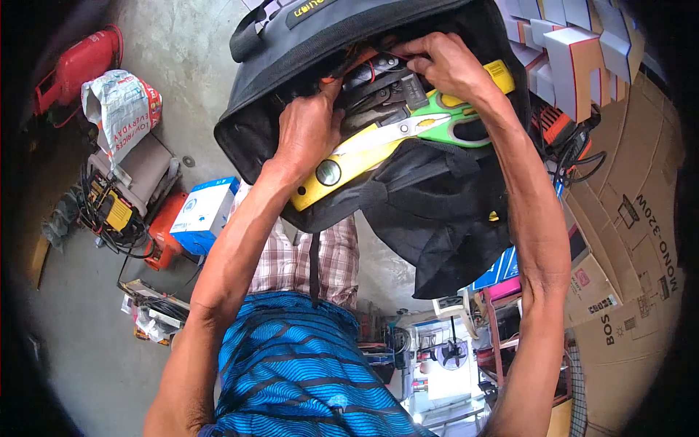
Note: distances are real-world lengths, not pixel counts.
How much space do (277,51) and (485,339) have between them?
10.102ft

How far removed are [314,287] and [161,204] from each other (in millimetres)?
1337

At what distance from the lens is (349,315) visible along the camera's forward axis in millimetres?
447

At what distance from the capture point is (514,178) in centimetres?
19.5

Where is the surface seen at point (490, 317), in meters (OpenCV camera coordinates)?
(1.011, 0.728, 1.261)

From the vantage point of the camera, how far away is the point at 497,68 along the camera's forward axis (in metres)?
0.206

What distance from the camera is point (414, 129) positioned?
257 mm

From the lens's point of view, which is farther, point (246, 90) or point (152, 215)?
point (152, 215)

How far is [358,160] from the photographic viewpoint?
0.962ft

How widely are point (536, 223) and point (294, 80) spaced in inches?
14.12

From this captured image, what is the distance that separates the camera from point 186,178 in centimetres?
113.2

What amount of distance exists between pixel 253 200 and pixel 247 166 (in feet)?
0.198

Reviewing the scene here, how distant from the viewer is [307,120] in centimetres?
23.9

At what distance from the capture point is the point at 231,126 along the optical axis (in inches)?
9.61

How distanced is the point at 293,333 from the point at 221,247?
14.9 cm

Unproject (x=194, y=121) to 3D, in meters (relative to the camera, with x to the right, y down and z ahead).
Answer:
(-0.791, -0.483, 0.850)

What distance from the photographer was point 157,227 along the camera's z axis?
1.046 m

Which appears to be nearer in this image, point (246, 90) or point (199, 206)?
point (246, 90)

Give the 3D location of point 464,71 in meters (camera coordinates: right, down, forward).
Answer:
(0.118, -0.151, 0.174)

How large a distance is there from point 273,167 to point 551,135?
1.718 feet
